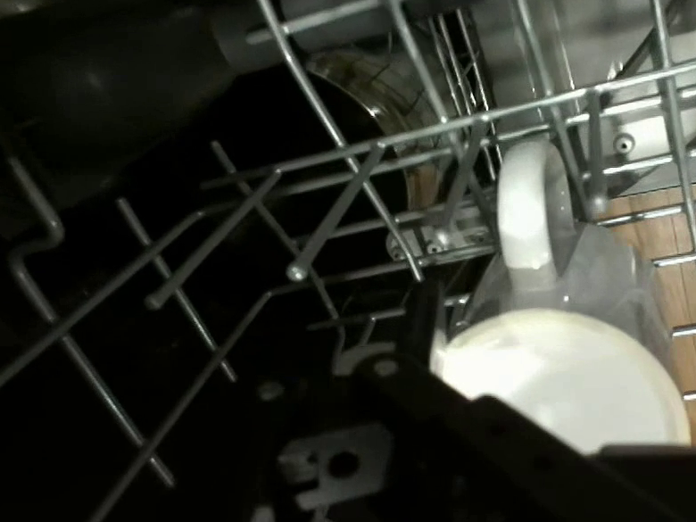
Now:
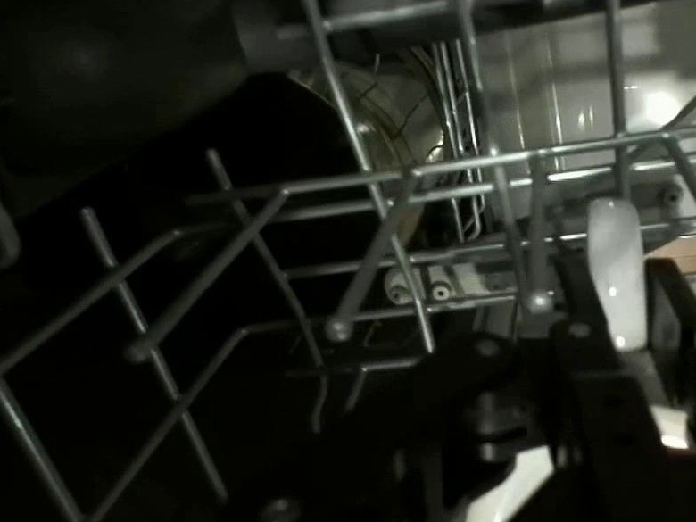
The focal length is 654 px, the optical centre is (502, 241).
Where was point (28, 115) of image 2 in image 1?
[56, 129]
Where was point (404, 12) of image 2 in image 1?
[345, 11]
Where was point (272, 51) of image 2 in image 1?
[246, 54]
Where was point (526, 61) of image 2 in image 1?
[535, 25]
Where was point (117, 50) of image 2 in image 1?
[119, 70]
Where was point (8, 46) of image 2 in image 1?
[35, 78]
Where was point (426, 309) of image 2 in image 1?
[417, 263]
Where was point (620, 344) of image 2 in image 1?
[533, 270]
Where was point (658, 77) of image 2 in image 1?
hidden
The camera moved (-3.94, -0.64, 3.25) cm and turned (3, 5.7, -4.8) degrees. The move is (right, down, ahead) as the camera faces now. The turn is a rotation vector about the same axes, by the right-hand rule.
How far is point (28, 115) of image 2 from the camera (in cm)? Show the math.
Same point in image 1: (56, 129)
Lens distortion: small
Corrected for the turn = (56, 129) rotated by (-3, -5.7, 4.8) degrees = (-31, 115)
Shift in x = -31 - 28 = -59 px
Pixels from centre = -31 - 502 = -533 px
Depth = (focal length · move right - pixels from centre · move ahead) / shift = (654 · (-3.94) - (-533) · 3.25) / (-59) = (-2576.76 - (-1732.25)) / (-59) = -844.51 / (-59) = 14.3 cm
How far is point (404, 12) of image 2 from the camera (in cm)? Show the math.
Same point in image 1: (345, 11)
Lens distortion: small
Corrected for the turn = (345, 11) rotated by (-3, -5.7, 4.8) degrees = (297, 28)
Shift in x = 297 - 404 = -107 px
Pixels from centre = 297 - 502 = -205 px
Depth = (focal length · move right - pixels from centre · move ahead) / shift = (654 · (-3.94) - (-205) · 3.25) / (-107) = (-2576.76 - (-666.25)) / (-107) = -1910.51 / (-107) = 17.9 cm
